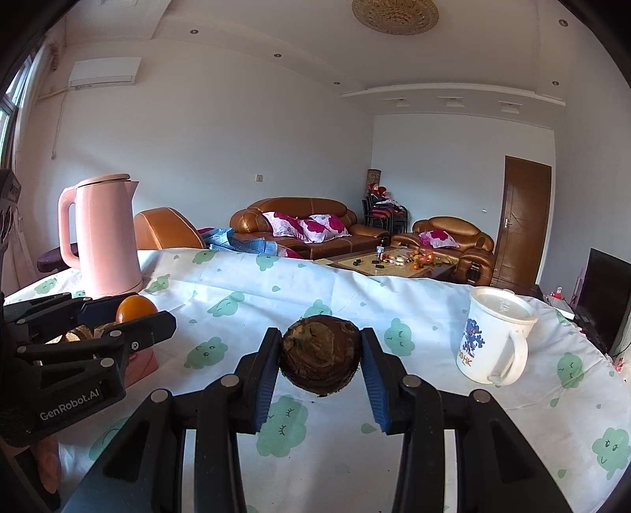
Between the point at <306, 448> and the point at <158, 305>, which is further from where the shot was taken? Answer: the point at <158, 305>
Please tell me whether the point at <376, 170> or the point at <293, 309> is farther from the camera. Answer: the point at <376, 170>
Not the pixel distance, the real one: how far is the point at <416, 184> from the point at <293, 309>, in inches? Answer: 169.3 inches
